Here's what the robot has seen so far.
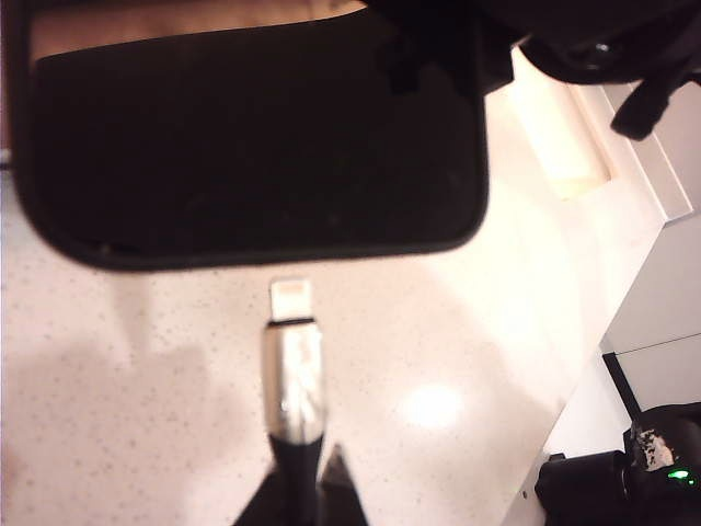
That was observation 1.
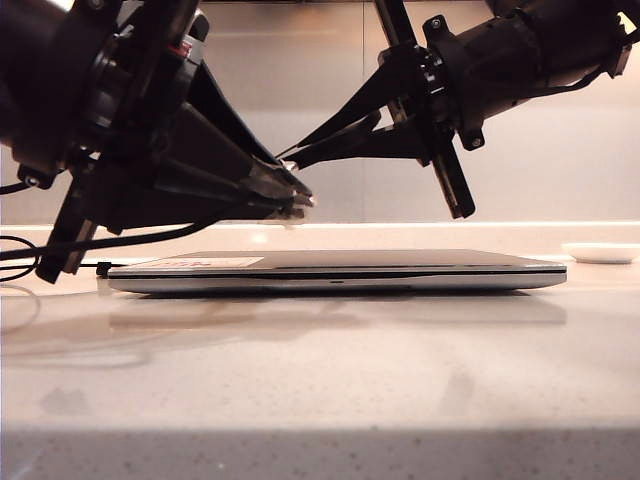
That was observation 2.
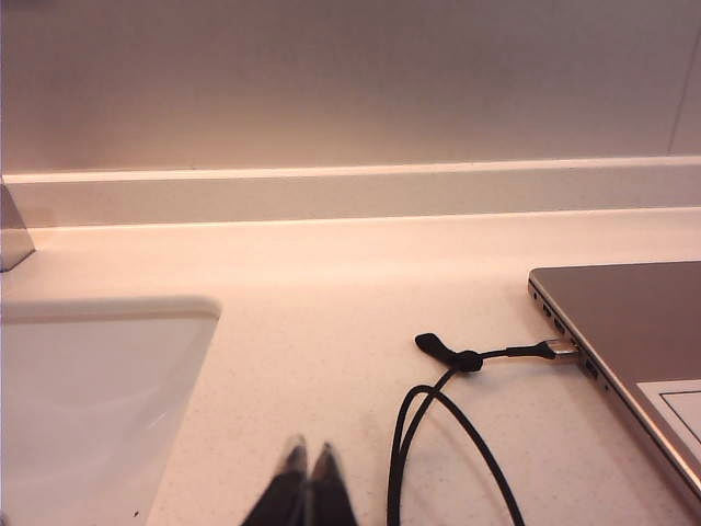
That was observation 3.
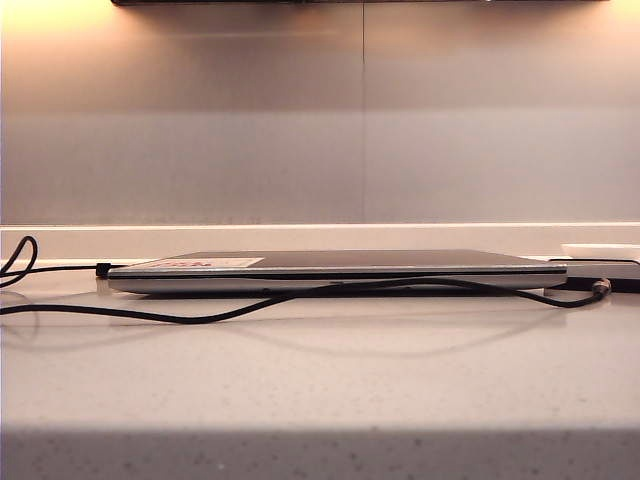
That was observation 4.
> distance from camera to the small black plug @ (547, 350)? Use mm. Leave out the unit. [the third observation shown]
294
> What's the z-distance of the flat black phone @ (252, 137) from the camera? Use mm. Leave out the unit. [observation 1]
76
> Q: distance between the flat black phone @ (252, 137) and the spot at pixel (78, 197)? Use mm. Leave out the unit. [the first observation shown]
26
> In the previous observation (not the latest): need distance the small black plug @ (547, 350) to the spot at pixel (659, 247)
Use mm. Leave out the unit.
234
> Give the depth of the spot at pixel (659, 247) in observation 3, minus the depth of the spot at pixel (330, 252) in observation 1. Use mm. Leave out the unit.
370
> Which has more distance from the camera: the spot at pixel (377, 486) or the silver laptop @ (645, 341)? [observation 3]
silver laptop @ (645, 341)
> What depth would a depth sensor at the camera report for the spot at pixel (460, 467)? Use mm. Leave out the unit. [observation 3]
234
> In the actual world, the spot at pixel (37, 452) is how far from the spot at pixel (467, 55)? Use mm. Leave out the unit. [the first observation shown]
134
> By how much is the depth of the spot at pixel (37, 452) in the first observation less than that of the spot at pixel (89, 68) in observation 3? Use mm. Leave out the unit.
336
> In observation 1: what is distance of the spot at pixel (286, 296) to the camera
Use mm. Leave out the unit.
103
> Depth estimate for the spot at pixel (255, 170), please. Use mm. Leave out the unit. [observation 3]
509
